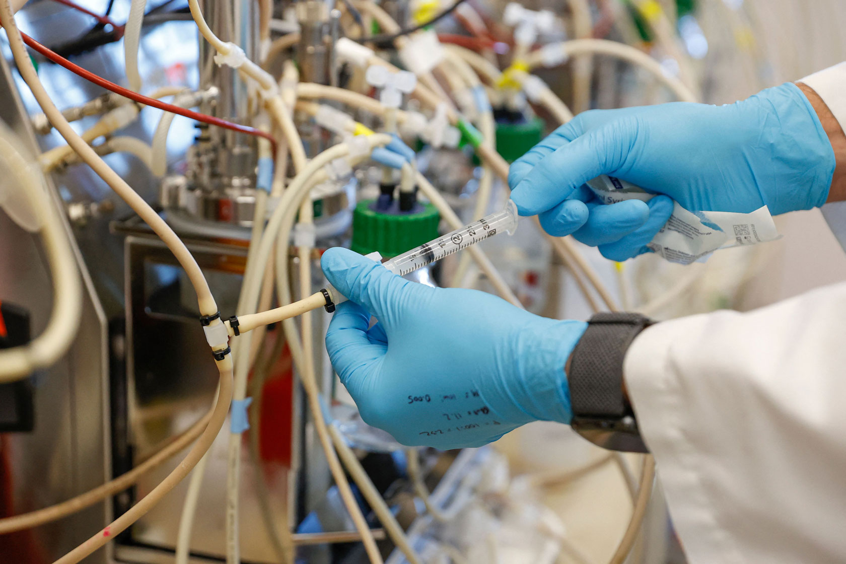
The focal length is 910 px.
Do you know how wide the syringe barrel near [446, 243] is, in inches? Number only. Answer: 0.4
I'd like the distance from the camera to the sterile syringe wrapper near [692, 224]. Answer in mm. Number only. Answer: 539
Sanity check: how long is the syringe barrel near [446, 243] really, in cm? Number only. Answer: 11.2
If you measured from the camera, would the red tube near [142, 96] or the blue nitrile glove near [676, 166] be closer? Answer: red tube
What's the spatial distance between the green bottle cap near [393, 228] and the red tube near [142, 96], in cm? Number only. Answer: 15.6
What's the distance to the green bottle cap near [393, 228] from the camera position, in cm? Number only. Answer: 53.4
